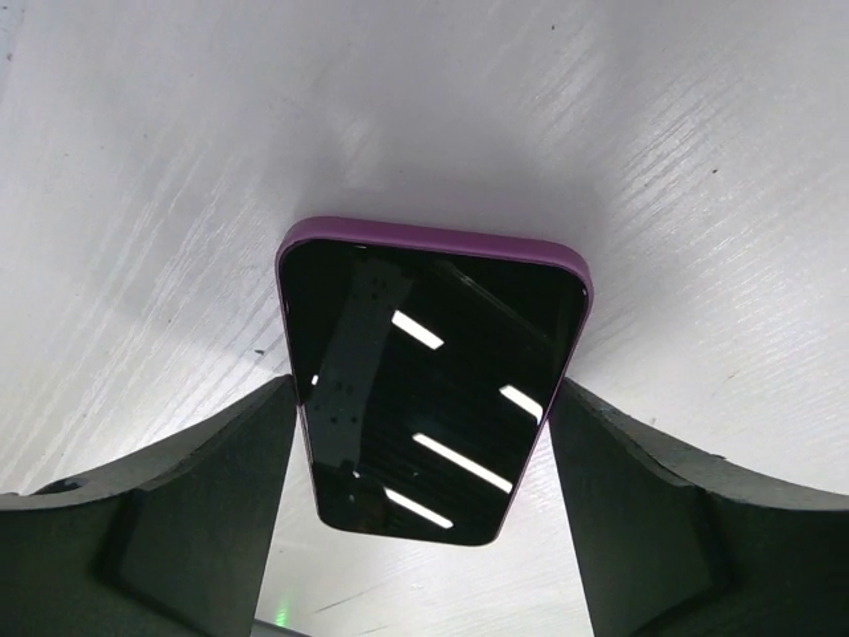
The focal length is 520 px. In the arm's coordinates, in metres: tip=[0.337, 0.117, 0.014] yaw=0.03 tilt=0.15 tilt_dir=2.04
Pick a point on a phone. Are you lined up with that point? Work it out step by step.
Phone: at (431, 337)
Spot straight below the gripper: (421, 386)
Error right in the image ≈ 0.003 m
Error up in the image ≈ 0.026 m
Image right, in the arm's axes = (cos(yaw), sin(yaw)) = (cos(0.03), sin(0.03)) = (1.000, 0.030)
Image up, in the arm's axes = (-sin(yaw), cos(yaw)) = (-0.030, 1.000)
Move = error right × image right + error up × image up = 0.003 × (1.000, 0.030) + 0.026 × (-0.030, 1.000) = (0.002, 0.026) m
Goal = tip + move = (0.337, 0.117) + (0.002, 0.026) = (0.339, 0.143) m
Distance to move = √(0.002² + 0.026²) = 0.026 m
Lined up (within 0.02 m)? 0.026 ≥ 0.02, so no
